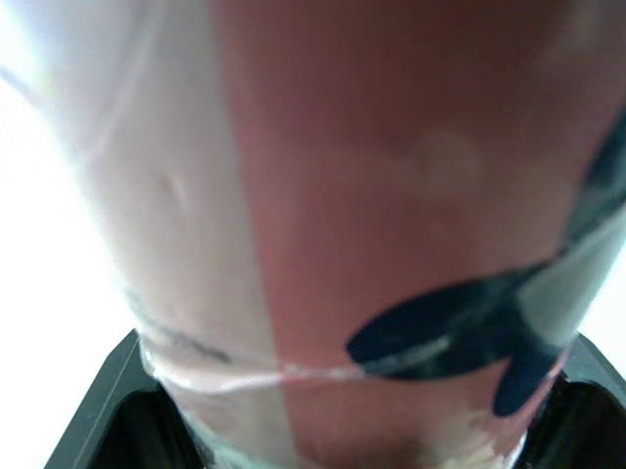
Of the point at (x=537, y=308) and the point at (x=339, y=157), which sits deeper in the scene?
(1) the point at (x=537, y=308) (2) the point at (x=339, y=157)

1

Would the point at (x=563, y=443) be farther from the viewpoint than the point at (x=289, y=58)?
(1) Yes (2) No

1

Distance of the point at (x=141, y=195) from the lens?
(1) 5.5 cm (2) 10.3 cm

1

